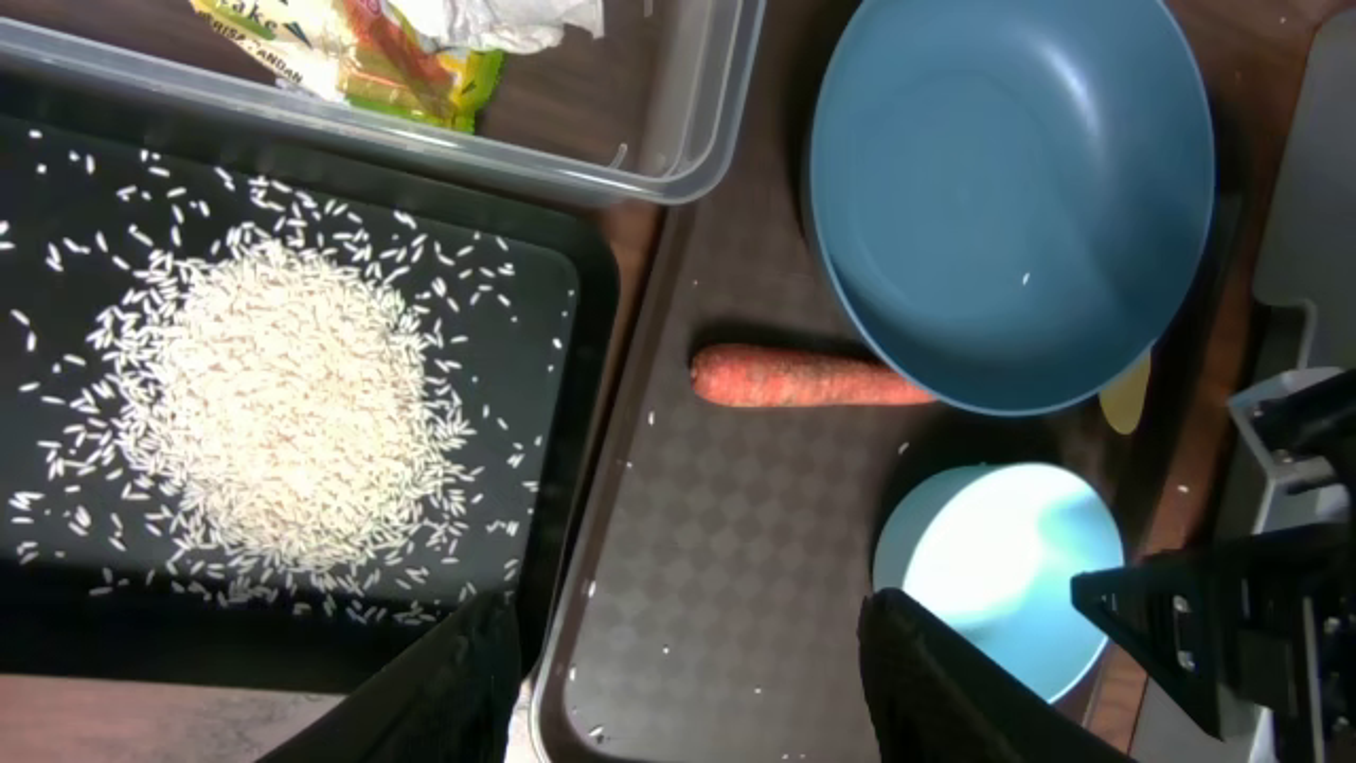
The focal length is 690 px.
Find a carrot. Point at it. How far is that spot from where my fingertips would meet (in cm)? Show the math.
Where the fingertips would meet: at (676, 626), depth ≈ 9.5 cm
Carrot: at (746, 378), depth ≈ 28.8 cm
Forward = object depth − fingertip depth = 28.8 − 9.5 = 19.3 cm
Right of the fingertips ≈ 2.7 cm
Down from the fingertips ≈ -3.6 cm
Distance = √(forward² + right² + down²) = √(19.3² + 2.7² + (-3.6)²) = 19.8 cm
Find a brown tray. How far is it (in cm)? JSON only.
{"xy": [700, 658], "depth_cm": 32.4}
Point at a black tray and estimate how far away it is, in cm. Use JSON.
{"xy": [138, 634], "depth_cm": 25.1}
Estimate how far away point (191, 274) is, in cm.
25.4
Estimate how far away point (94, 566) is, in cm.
25.6
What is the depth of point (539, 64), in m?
0.280
